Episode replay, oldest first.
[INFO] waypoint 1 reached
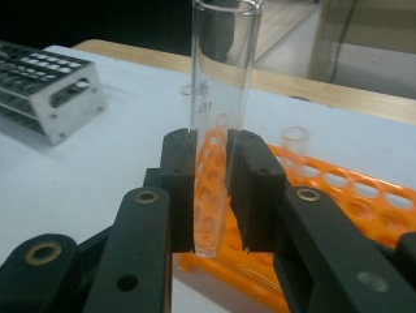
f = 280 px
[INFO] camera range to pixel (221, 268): 207 millimetres
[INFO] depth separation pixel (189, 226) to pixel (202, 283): 148 millimetres
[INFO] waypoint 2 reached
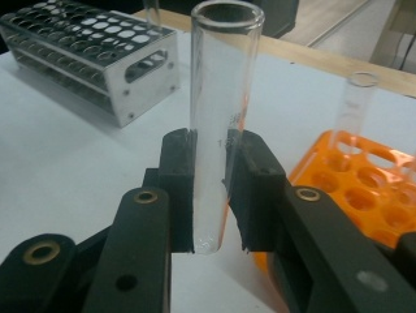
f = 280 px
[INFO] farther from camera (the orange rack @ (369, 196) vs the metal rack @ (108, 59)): the metal rack
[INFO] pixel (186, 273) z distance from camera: 199 millimetres
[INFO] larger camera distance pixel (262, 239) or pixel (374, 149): pixel (374, 149)
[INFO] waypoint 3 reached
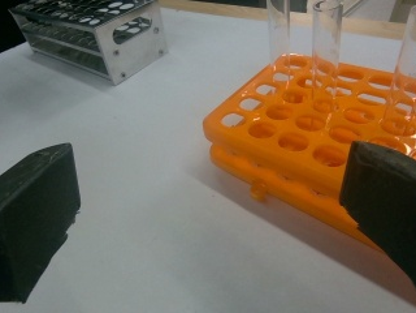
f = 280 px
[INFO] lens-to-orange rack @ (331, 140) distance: 176 millimetres
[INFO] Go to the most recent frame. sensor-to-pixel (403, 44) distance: 149 millimetres
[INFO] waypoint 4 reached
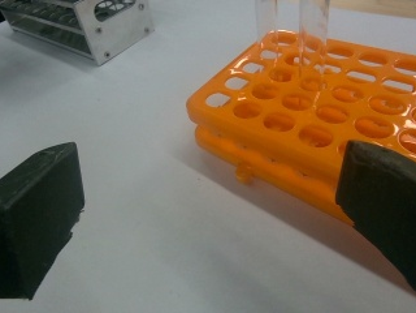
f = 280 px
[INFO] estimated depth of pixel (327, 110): 177 millimetres
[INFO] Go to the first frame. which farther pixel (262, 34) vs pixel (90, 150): pixel (262, 34)
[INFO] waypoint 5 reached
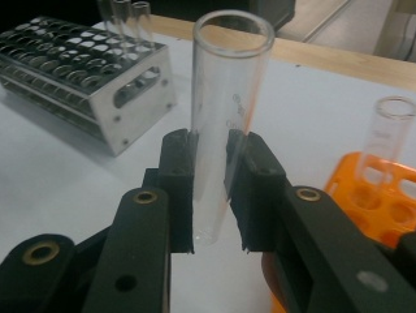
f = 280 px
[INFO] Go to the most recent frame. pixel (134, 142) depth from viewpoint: 296 millimetres
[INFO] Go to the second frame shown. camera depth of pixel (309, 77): 378 millimetres
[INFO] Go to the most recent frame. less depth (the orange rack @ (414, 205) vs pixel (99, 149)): the orange rack @ (414, 205)
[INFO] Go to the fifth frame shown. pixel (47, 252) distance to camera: 60 millimetres
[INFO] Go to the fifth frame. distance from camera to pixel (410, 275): 61 millimetres
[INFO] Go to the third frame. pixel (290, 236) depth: 188 millimetres
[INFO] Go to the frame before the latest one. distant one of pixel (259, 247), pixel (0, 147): pixel (0, 147)
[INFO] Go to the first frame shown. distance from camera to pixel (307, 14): 2839 millimetres
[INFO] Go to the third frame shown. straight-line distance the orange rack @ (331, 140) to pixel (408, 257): 112 millimetres
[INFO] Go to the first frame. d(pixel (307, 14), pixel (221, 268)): 3173 millimetres
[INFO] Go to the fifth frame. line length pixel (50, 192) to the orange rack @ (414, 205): 281 millimetres
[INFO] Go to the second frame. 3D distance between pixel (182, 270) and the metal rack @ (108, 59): 205 millimetres
